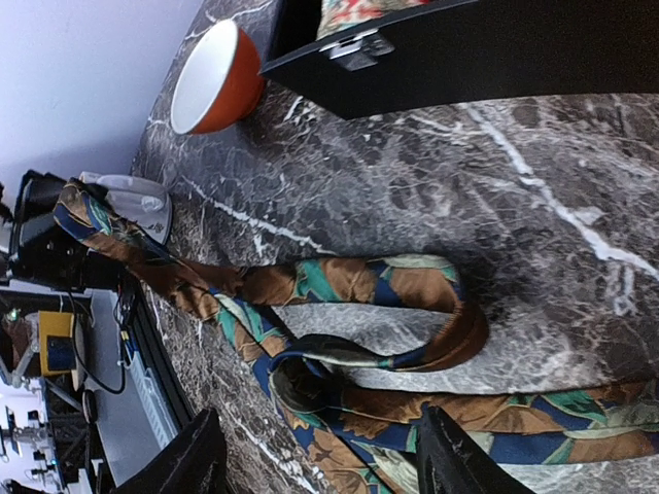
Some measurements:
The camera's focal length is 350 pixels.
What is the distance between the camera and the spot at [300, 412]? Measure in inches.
about 8.1 inches
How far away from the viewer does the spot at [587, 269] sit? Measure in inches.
about 4.9 inches
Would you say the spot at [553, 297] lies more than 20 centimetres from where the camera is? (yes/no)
no
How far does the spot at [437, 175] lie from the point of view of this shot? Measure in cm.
about 18.1 centimetres
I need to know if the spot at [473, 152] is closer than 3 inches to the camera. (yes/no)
no
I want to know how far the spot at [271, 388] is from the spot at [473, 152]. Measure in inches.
about 7.5 inches
